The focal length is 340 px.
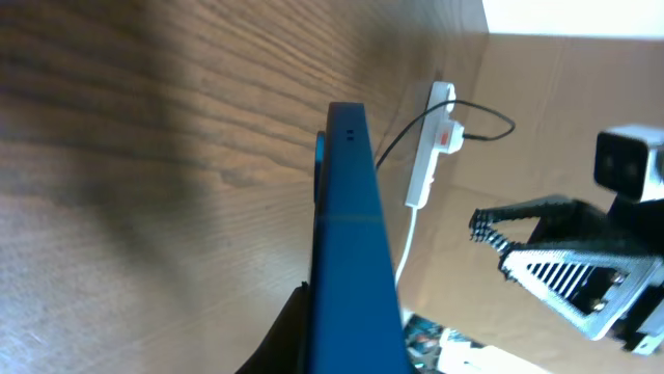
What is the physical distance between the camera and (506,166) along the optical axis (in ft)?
2.822

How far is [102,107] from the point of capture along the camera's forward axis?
0.129m

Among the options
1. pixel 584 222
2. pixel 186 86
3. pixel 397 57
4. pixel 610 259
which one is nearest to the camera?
pixel 186 86

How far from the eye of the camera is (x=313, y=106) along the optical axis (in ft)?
0.836

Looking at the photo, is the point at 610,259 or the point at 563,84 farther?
the point at 563,84

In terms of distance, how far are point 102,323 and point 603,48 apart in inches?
38.70

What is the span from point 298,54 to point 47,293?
18.2 centimetres

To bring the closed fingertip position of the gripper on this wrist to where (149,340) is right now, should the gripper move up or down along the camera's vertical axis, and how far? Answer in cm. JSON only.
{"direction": "down", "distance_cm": 4.7}

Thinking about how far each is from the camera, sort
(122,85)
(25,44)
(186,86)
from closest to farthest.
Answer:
(25,44), (122,85), (186,86)

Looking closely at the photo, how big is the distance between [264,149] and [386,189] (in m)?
0.268

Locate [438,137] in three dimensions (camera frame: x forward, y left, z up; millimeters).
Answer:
(512, -157, 75)

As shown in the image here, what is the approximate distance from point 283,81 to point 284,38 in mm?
25

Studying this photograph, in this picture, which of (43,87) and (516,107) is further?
(516,107)

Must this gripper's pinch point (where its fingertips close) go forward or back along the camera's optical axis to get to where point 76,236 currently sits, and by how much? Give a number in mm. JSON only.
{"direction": "forward", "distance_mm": 37}

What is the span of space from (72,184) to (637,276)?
28.5 cm

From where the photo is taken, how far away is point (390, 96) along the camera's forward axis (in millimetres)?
387

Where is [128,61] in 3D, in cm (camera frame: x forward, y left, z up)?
(13.3, 8.2, 5.0)

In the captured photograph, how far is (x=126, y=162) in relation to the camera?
142 mm

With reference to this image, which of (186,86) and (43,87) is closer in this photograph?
(43,87)

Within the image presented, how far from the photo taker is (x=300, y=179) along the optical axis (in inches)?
10.45

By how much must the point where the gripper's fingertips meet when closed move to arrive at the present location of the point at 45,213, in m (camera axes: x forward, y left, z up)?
(0.026, 0.104, 0.024)

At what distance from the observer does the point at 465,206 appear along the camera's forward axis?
921mm

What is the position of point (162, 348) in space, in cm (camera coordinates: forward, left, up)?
(18.6, 9.6, -9.0)

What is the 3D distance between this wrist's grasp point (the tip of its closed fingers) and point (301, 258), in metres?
0.209

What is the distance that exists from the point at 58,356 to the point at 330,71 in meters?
0.232

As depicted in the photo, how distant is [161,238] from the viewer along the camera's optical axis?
6.60 inches

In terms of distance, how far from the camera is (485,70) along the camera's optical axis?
2.847 ft
